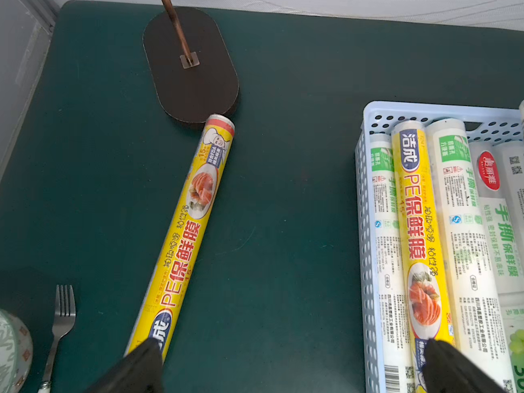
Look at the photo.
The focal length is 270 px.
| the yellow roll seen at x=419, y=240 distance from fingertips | 0.23m |
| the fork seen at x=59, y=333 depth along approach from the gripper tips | 0.15m |
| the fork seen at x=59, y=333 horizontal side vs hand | left |
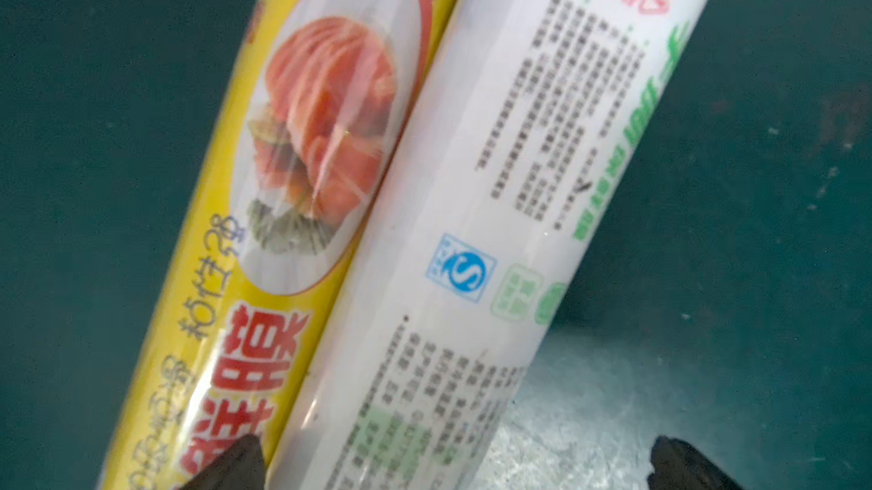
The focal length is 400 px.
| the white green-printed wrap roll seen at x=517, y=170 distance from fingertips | 0.07m |
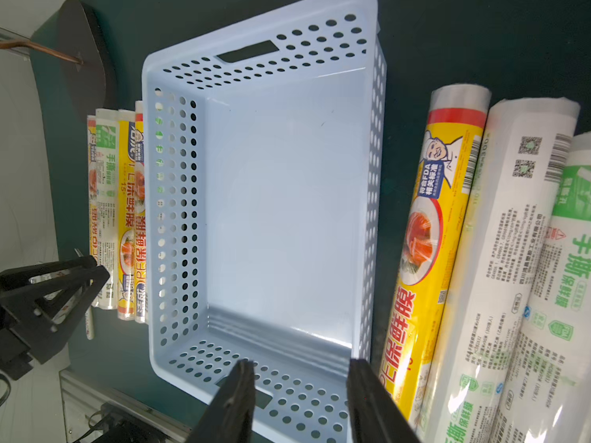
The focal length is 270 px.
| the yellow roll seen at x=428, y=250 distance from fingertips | 0.16m |
